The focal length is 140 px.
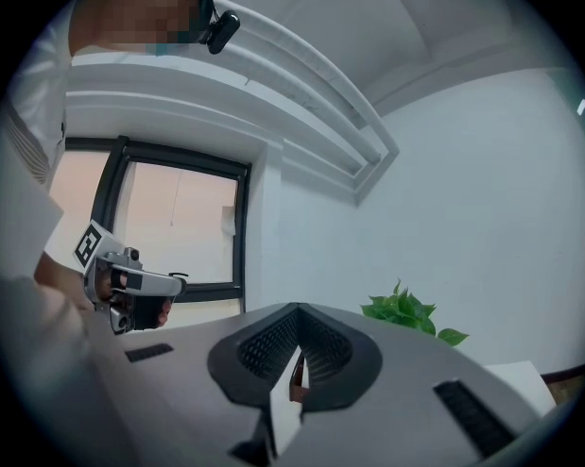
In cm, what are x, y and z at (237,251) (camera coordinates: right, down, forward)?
(-35.6, 11.6, 89.6)

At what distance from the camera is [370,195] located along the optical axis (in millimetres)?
1233

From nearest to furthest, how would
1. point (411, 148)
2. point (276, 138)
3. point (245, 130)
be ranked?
point (245, 130) → point (276, 138) → point (411, 148)

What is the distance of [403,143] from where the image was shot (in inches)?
38.27

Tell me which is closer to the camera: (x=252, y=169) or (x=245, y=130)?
(x=245, y=130)

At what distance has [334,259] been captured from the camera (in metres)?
1.039

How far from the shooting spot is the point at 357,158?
125.3cm

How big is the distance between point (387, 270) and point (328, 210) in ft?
2.293

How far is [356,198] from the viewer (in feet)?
4.469

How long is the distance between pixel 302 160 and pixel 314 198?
30.4 cm

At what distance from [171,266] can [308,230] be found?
34.50 inches

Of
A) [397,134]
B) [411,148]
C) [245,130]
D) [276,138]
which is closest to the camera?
[245,130]

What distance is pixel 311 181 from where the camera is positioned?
103.1 cm

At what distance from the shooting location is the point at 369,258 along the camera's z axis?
1.184 meters

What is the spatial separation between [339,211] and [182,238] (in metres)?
1.169

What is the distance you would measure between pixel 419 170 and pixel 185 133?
5.428ft

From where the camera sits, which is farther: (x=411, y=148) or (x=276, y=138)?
(x=411, y=148)

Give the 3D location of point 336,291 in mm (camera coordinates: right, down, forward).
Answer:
(333, 436, 1008)

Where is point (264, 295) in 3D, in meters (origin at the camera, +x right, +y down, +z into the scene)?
(-0.140, 0.305, 0.662)

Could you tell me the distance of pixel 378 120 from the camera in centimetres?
74.7

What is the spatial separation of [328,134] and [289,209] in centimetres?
73.4

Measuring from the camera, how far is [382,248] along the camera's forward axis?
1.093 metres

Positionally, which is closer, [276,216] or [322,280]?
[276,216]
